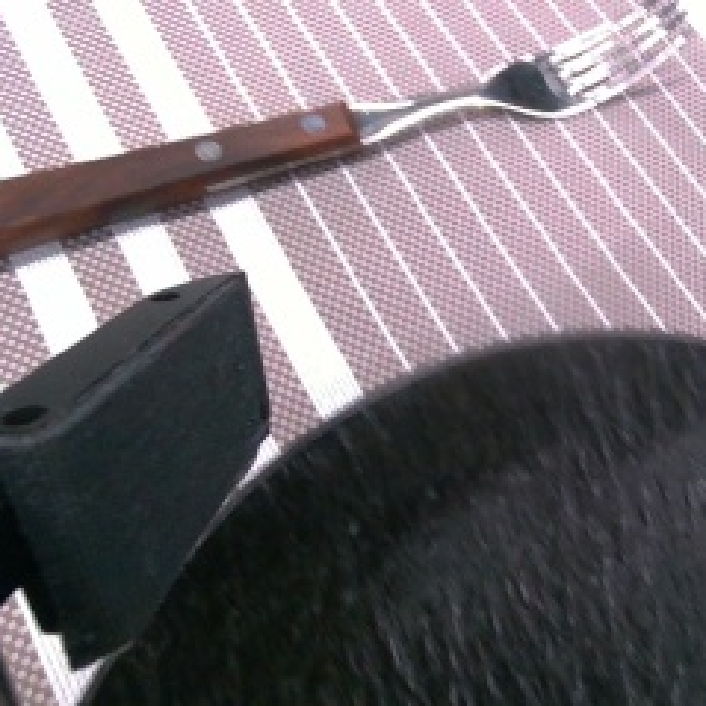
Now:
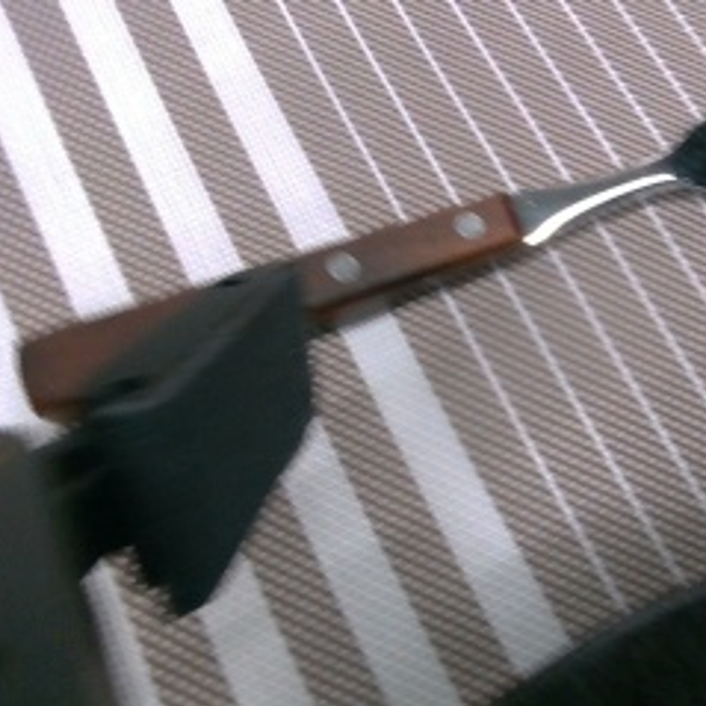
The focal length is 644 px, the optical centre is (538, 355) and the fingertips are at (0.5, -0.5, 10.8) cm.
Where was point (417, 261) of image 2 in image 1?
[270, 148]
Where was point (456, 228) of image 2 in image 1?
[303, 126]
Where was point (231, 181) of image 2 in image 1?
[114, 80]
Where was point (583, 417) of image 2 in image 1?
[407, 272]
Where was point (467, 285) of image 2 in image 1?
[316, 177]
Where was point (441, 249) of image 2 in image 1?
[290, 140]
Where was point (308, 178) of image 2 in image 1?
[179, 83]
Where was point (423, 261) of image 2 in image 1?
[275, 148]
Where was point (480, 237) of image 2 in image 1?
[322, 132]
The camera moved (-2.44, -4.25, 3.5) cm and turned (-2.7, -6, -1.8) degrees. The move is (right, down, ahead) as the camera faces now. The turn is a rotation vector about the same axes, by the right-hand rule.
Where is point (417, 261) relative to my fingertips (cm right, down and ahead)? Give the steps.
In image 1: (270, 148)
Lens distortion: small
Without the rotation = (270, 148) rotated by (2.7, 6, 1.8) degrees = (349, 115)
Parallax in y = 115 - 261 = -146 px
Pixels from centre = 115 - 355 = -240 px
Depth = (focal length · move down - pixels from centre · move ahead) / parallax = (644 · (-4.25) - (-240) · 3.5) / (-146) = (-2737 - (-840)) / (-146) = -1897 / (-146) = 13.0 cm
Right of the camera = (x - centre x) · depth / focal length = (417 - 538) · 13.0 / 644 = -2.4 cm
Down from the camera = (y - centre y) · depth / focal length = (261 - 355) · 13.0 / 644 = -1.9 cm
From the fingertips = (right, down, depth) - fingertips = (-2.4, -1.9, 13.0) - (0.5, -0.5, 10.8) = (-2.9, -1.4, 2.2) cm
Between the fingers? no
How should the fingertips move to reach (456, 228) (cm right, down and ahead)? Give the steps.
In image 1: (303, 126)
Lens distortion: small
Without the rotation = (303, 126) rotated by (2.7, 6, 1.8) degrees = (381, 93)
Parallax in y = 93 - 228 = -135 px
Pixels from centre = 93 - 355 = -262 px
Depth = (focal length · move down - pixels from centre · move ahead) / parallax = (644 · (-4.25) - (-262) · 3.5) / (-135) = (-2737 - (-917)) / (-135) = -1820 / (-135) = 13.5 cm
Right of the camera = (x - centre x) · depth / focal length = (456 - 538) · 13.5 / 644 = -1.7 cm
Down from the camera = (y - centre y) · depth / focal length = (228 - 355) · 13.5 / 644 = -2.7 cm
From the fingertips = (right, down, depth) - fingertips = (-1.7, -2.7, 13.5) - (0.5, -0.5, 10.8) = (-2.2, -2.2, 2.7) cm
Between the fingers? no
